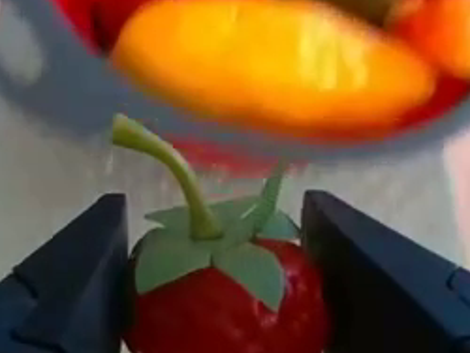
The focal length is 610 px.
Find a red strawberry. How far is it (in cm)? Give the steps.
Pixel: (220, 323)
Edge pixels: (133, 288), (319, 280)
Size in pixels = √((319 − 133)² + (288 − 280)²) = 186 px
Actual size ≈ 2.7 cm
Distance from the camera = focal length × actual size / size in pixels = 610 × 2.7 / 186 = 8.9 cm
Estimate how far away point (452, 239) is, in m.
0.264
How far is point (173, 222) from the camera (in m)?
0.101
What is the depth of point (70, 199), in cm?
25.1
